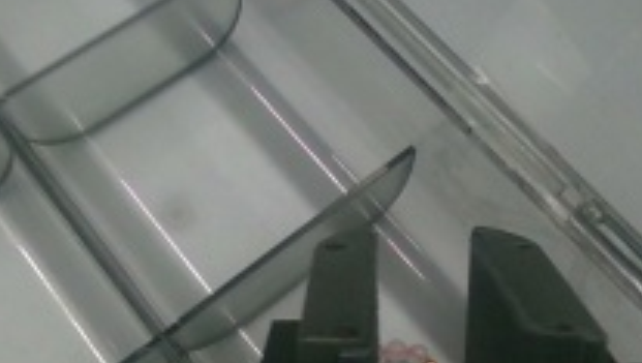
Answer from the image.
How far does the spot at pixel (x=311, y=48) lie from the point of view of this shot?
15.0 cm
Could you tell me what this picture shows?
A close view from above of a clear plastic tray or case with see-through dividers, with two dark gripper fingers reaching in at the bottom and a bit of something pinkish near them.
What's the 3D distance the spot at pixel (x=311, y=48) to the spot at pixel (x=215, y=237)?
4.6 cm
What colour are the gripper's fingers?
They're a dark grey, close to black.
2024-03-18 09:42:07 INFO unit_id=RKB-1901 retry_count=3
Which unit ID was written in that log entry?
RKB-1901
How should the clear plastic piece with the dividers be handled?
Hold it gently by its outer edge, without pressing on the thin dividers.
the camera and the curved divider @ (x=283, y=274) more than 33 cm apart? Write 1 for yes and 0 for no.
0
